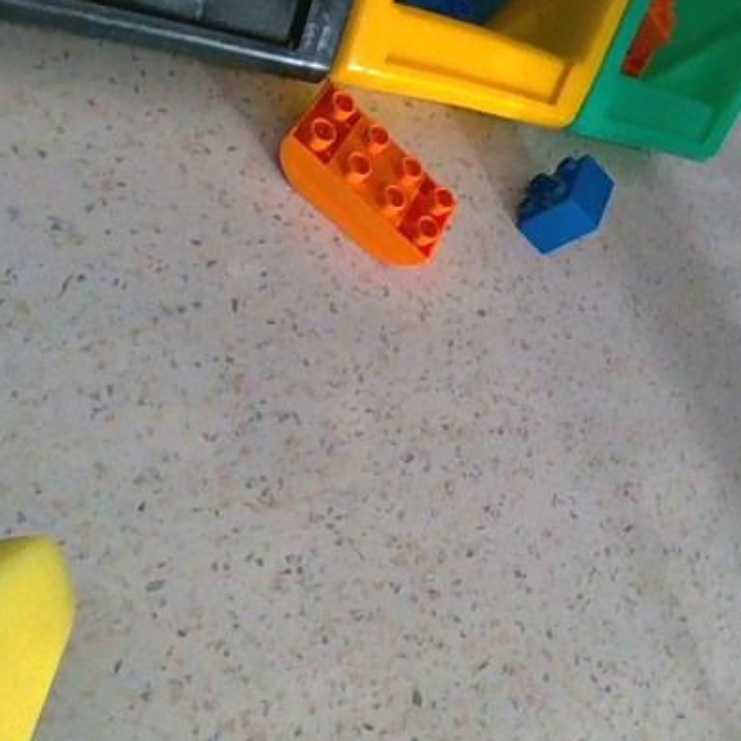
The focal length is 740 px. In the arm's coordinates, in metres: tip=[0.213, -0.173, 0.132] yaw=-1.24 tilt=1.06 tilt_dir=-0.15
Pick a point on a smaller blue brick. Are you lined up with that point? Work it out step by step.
Smaller blue brick: at (565, 203)
Where the gripper would land if lowered vertically: (116, 601)
Error right in the image ~ 0.143 m
Error up in the image ~ 0.154 m
Image right, in the arm's axes = (cos(yaw), sin(yaw)) = (cos(-1.24), sin(-1.24)) = (0.325, -0.946)
Image up, in the arm's axes = (-sin(yaw), cos(yaw)) = (0.946, 0.325)
Move = error right * image right + error up * image up = 0.143 * (0.325, -0.946) + 0.154 * (0.946, 0.325) = (0.192, -0.085) m
New position = tip + move = (0.213, -0.173) + (0.192, -0.085) = (0.405, -0.258) m
Distance to move = sqrt(0.192**2 + (-0.085)**2) = 0.210 m
Lined up (within 0.02 m)? 0.210 >= 0.02, so no
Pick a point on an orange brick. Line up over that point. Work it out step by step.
Orange brick: at (368, 171)
Where the gripper would land if lowered vertically: (116, 601)
Error right in the image ~ 0.051 m
Error up in the image ~ 0.133 m
Image right, in the arm's axes = (cos(yaw), sin(yaw)) = (cos(-1.24), sin(-1.24)) = (0.325, -0.946)
Image up, in the arm's axes = (-sin(yaw), cos(yaw)) = (0.946, 0.325)
Move = error right * image right + error up * image up = 0.051 * (0.325, -0.946) + 0.133 * (0.946, 0.325) = (0.142, -0.005) m
New position = tip + move = (0.213, -0.173) + (0.142, -0.005) = (0.355, -0.178) m
Distance to move = sqrt(0.142**2 + (-0.005)**2) = 0.142 m
Already lined up (within 0.02 m)? 0.142 >= 0.02, so no
